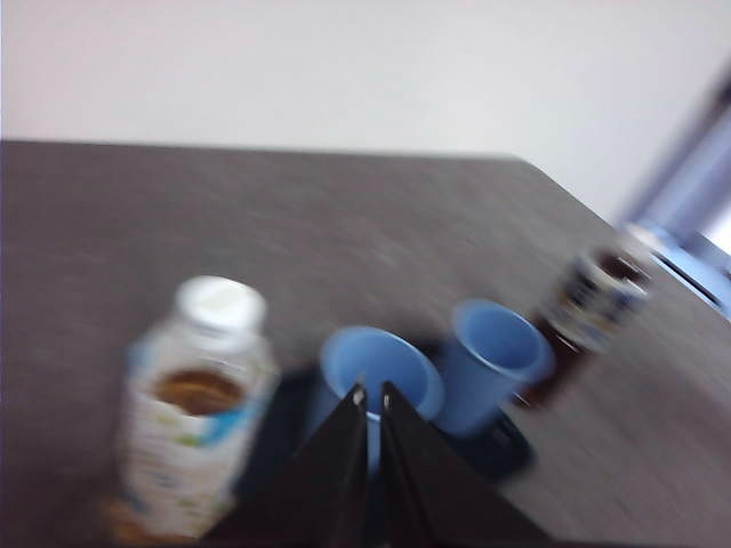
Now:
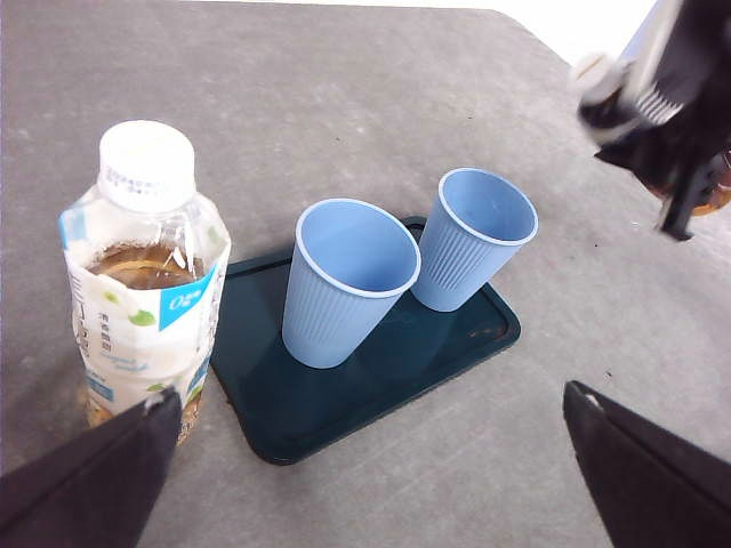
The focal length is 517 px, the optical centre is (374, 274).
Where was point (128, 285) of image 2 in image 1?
[181, 411]
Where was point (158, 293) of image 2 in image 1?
[203, 415]
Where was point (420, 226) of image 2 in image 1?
[439, 350]
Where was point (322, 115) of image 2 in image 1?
[353, 247]
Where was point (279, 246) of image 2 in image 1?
[306, 366]
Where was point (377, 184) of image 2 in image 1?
[400, 310]
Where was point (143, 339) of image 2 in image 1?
[185, 459]
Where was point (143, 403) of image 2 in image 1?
on the gripper
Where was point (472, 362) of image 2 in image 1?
hidden
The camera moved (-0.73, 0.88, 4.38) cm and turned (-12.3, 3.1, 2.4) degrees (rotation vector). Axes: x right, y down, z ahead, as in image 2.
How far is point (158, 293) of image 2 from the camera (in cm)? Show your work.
Same point in image 1: (203, 415)
Lens distortion: small
Without the rotation = (203, 415) rotated by (12.3, -3.1, -2.4) degrees = (182, 310)
Disparity in x = 182 − 158 = 24 px
Pixels from centre = 182 − 374 = -192 px
Depth = (focal length × move right − pixels from centre × move ahead) ÷ disparity = (517 × (-0.73) − (-192) × 4.38) ÷ 24 = (-377.41 − (-840.96)) ÷ 24 = 463.55 ÷ 24 = 19.3 cm
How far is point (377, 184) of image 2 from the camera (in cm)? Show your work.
Same point in image 1: (400, 310)
Lens distortion: small
Without the rotation = (400, 310) rotated by (12.3, -3.1, -2.4) degrees = (371, 198)
Disparity in y = 198 − 184 = 14 px
Pixels from centre = 198 − 274 = -76 px
Depth = (focal length × move down − pixels from centre × move ahead) ÷ disparity = (517 × 0.88 − (-76) × 4.38) ÷ 14 = (454.96 − (-332.88)) ÷ 14 = 787.84 ÷ 14 = 56.3 cm
